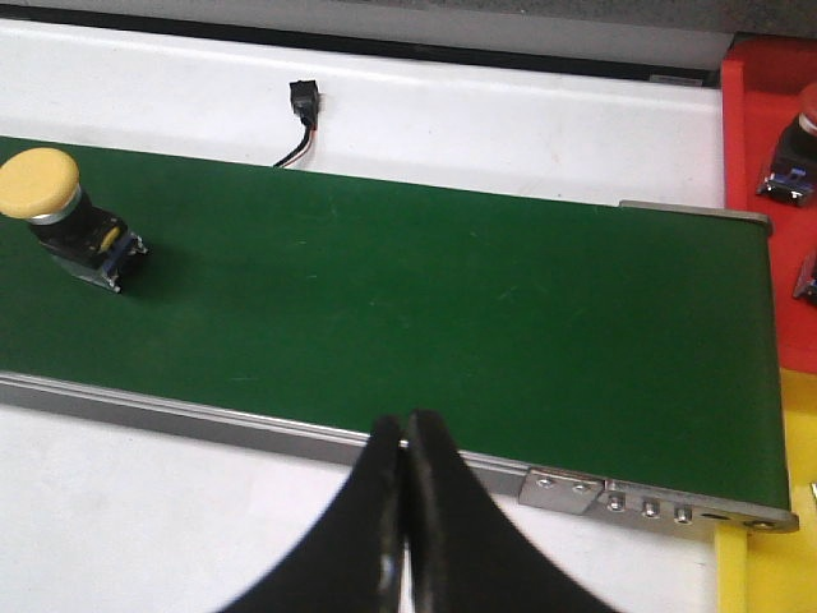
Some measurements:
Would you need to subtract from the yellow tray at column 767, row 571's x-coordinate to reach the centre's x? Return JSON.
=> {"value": "yes"}
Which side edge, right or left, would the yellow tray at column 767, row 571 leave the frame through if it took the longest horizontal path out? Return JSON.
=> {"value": "left"}
